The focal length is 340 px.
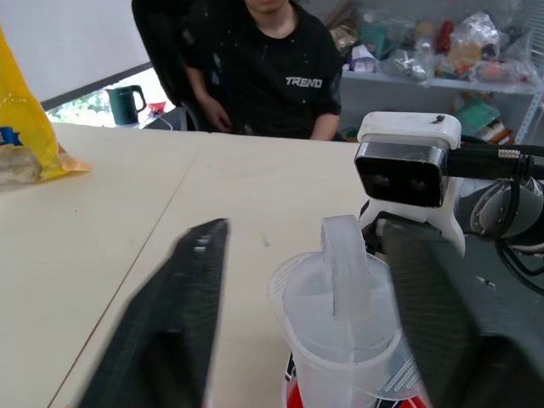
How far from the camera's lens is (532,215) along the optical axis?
259 mm

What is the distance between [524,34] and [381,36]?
22.56 inches

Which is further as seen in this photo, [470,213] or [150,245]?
[150,245]

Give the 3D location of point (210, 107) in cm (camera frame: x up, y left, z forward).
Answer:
(30.8, 18.7, 104.0)

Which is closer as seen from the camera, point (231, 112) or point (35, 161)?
point (35, 161)

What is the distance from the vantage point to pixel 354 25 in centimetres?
144.1

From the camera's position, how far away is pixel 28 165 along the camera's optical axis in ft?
1.546

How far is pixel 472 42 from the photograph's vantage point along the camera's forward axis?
4.187 feet

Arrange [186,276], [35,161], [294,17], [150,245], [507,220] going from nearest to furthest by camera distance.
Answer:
[186,276] → [507,220] → [150,245] → [35,161] → [294,17]

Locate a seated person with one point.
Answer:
(267, 64)

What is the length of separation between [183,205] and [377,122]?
1.167ft

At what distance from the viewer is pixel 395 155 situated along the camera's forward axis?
15.2 cm

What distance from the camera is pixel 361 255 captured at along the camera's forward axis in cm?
10.0

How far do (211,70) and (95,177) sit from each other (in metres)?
0.633

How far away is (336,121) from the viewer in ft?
3.438

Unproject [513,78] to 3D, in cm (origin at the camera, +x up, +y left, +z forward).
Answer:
(50.6, -96.1, 129.9)

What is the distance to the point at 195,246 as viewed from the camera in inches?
3.24

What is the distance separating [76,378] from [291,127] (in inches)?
35.31
